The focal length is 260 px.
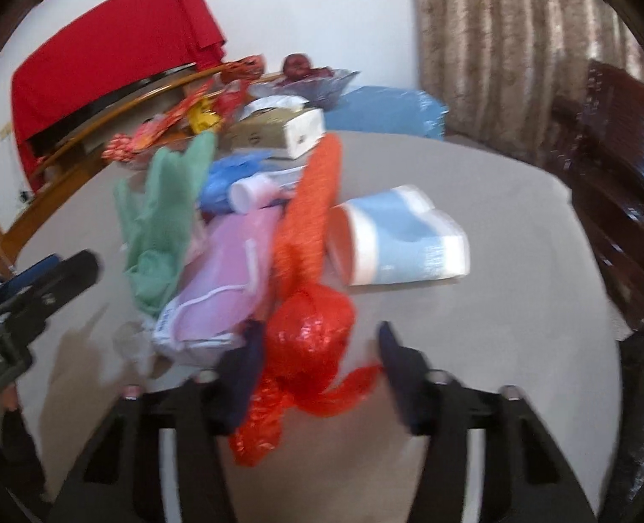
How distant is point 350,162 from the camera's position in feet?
0.976

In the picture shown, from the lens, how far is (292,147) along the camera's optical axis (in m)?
0.314

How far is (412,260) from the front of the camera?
141 mm

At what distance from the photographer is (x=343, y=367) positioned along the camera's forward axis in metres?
0.130

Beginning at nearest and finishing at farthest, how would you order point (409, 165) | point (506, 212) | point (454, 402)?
point (454, 402)
point (506, 212)
point (409, 165)

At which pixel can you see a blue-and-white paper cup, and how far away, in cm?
(406,241), 14.0 cm

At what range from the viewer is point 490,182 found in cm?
24.2

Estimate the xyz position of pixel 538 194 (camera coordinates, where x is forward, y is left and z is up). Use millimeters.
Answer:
(222, -259, 82)

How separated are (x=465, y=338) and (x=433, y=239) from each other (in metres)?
0.062

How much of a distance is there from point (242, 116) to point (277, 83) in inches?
10.09

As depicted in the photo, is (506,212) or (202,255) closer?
(202,255)

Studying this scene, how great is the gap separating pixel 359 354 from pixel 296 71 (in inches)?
23.01

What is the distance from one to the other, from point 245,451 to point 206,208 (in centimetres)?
18.3

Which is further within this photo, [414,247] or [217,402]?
[414,247]

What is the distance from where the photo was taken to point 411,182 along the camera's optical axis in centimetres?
25.2

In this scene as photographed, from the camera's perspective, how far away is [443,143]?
1.057ft

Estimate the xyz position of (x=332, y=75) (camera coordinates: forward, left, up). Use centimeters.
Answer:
(51.1, -2.5, 45.1)

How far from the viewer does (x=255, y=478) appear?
9.0cm

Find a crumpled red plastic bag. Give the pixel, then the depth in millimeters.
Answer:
[309,326], 96 millimeters
